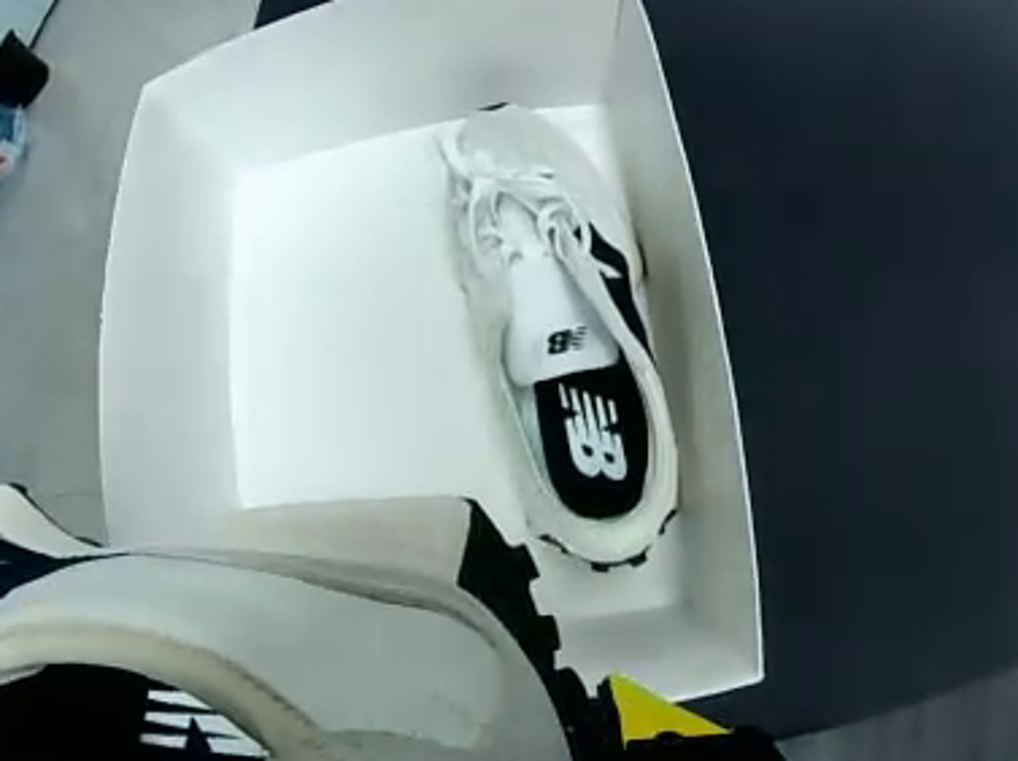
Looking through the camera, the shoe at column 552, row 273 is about 284 mm away.
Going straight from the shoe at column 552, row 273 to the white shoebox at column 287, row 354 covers 204 mm.
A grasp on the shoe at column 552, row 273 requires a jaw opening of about 86 mm.
